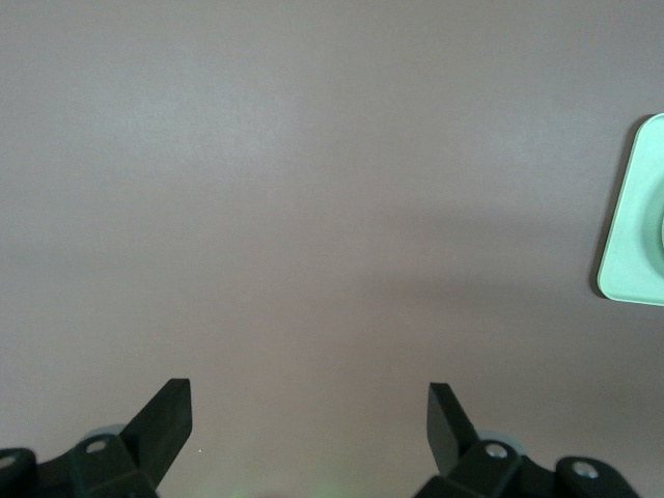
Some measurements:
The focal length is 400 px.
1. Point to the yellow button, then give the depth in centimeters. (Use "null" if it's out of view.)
null
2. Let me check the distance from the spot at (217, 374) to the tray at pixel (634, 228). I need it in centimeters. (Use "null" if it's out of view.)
Best guess: 65.6 cm.
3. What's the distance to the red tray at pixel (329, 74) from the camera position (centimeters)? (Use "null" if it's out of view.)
null
